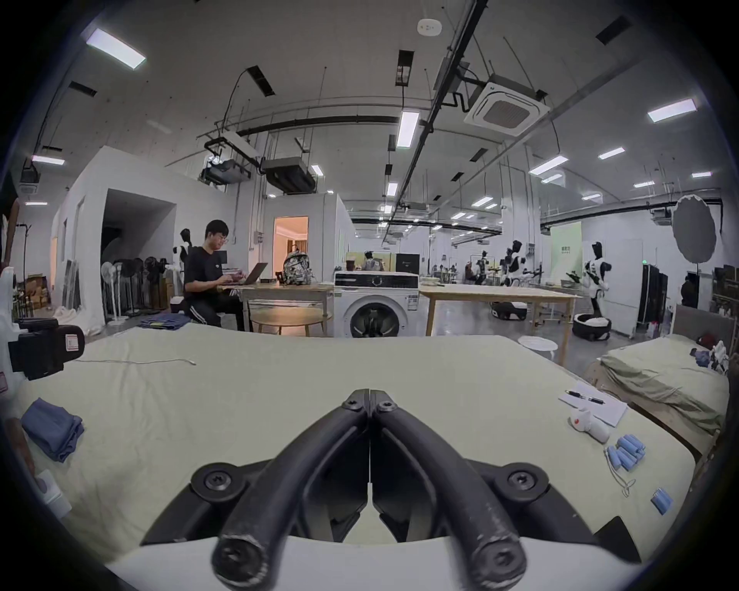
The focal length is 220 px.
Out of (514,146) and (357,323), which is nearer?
(357,323)

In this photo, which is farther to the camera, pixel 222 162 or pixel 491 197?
pixel 491 197

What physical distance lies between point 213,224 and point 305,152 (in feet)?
22.757

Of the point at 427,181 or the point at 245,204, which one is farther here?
the point at 427,181

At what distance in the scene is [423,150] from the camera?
21.868 feet

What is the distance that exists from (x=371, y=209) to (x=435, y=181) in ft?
10.192

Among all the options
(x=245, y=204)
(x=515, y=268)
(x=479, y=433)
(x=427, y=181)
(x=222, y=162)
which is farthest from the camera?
(x=427, y=181)

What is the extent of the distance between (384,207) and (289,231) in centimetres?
393.0

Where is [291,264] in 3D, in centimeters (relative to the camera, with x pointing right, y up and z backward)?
(-63.9, 25.5, -171.5)

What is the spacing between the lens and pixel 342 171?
8.281m

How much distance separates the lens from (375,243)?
8.537 meters

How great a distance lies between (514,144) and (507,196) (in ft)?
6.281

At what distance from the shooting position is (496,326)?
142.25 inches

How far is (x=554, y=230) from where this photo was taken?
3840 millimetres

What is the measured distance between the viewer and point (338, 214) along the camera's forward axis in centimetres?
662.2

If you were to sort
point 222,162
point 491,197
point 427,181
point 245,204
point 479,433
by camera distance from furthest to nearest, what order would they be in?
point 427,181, point 491,197, point 245,204, point 222,162, point 479,433

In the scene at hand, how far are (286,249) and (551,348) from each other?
7.483 meters

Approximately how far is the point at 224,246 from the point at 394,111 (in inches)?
224.59

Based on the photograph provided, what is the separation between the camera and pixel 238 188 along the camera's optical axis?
17.510 feet

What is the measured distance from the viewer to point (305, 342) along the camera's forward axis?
923 mm

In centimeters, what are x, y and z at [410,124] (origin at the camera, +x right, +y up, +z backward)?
(72.2, 300.1, -304.6)

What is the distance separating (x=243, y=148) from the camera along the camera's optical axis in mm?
3427

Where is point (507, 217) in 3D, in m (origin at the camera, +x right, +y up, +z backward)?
(4.314, 2.444, -5.714)
